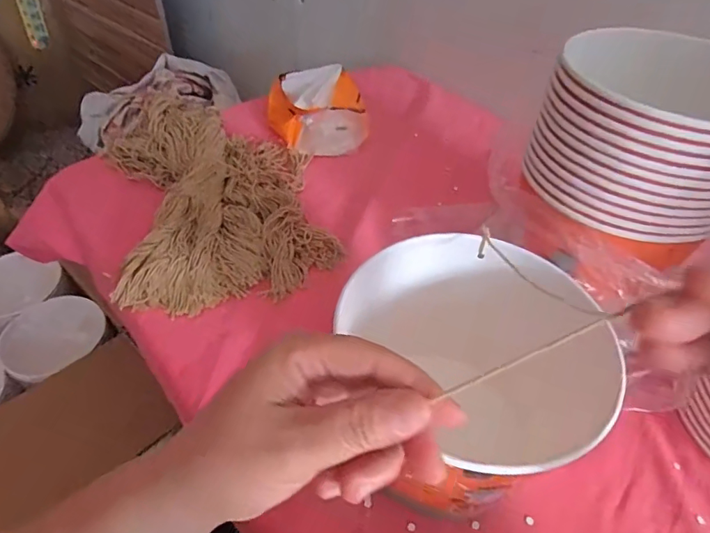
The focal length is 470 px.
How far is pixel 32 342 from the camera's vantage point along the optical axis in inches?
32.52

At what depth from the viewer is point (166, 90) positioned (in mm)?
1105

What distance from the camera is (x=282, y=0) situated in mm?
1180

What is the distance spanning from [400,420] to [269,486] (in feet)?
0.186

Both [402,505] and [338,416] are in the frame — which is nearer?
[338,416]

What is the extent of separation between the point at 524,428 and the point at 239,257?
0.298 m

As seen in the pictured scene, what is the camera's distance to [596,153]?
13.34 inches

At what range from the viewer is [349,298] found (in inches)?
11.70

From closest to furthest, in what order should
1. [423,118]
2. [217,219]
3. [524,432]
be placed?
[524,432], [217,219], [423,118]

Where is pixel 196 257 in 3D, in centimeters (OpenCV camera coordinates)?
(-15.8, -0.9, 46.0)

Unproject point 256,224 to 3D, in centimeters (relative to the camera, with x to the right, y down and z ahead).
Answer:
(-10.4, -4.4, 48.7)

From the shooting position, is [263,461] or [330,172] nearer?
[263,461]

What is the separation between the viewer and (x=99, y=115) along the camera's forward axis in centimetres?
112.0

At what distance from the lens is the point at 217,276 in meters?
0.454

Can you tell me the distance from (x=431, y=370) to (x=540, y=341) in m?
0.083

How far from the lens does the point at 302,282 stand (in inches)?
18.47

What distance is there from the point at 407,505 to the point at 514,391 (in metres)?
0.112

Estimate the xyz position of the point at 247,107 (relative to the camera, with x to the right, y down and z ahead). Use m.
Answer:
(-0.163, -0.240, 0.703)

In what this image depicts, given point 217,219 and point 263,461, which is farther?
point 217,219

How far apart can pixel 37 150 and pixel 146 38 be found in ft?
2.576

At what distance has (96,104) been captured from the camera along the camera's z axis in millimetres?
1118

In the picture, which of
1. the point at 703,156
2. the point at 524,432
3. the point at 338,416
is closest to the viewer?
the point at 338,416

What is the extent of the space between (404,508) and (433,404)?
0.195 m
